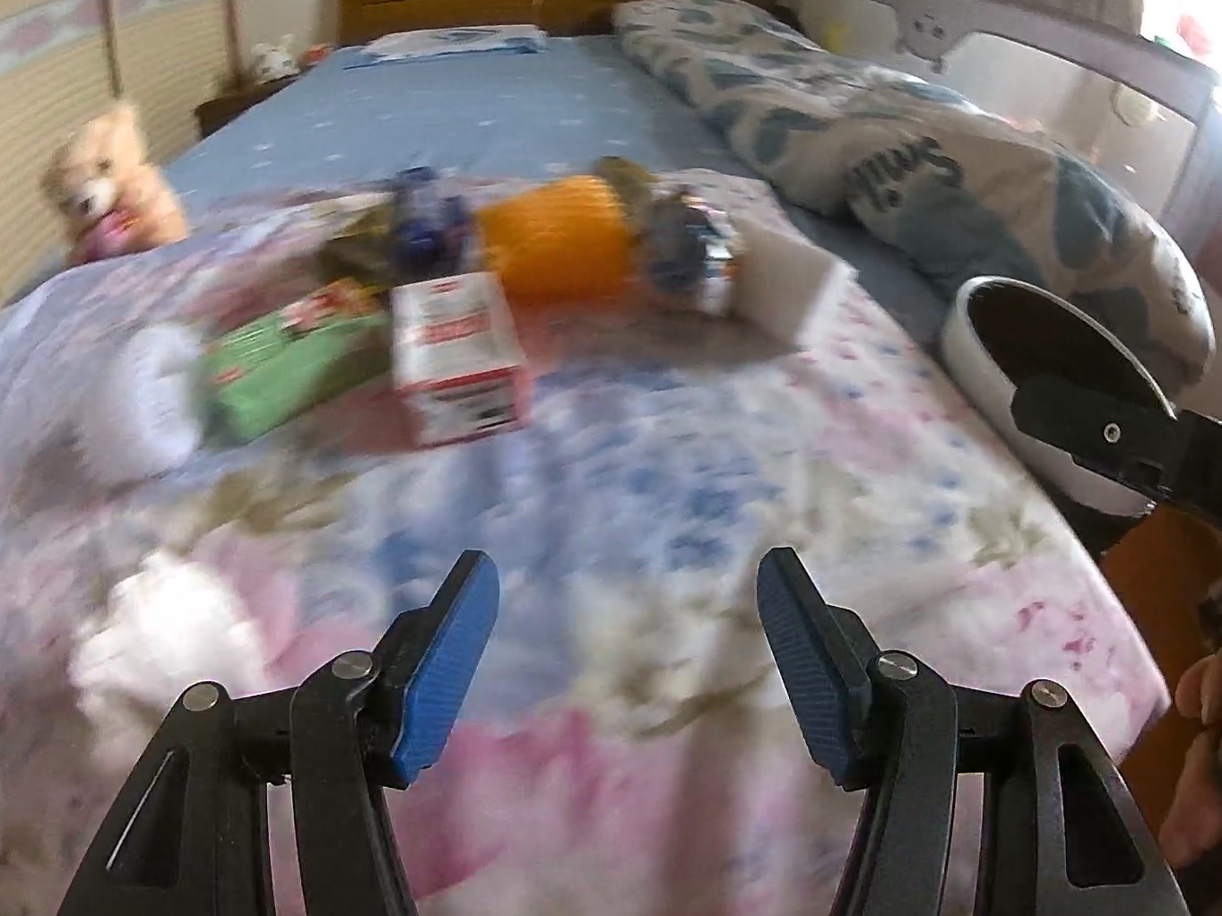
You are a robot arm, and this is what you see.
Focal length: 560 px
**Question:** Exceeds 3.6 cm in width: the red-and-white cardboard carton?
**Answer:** yep

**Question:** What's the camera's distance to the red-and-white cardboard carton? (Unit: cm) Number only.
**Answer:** 21

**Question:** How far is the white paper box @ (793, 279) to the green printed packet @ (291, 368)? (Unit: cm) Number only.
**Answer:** 24

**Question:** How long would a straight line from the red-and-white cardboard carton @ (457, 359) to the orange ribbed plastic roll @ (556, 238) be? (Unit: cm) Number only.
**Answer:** 9

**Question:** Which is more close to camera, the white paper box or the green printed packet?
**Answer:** green printed packet

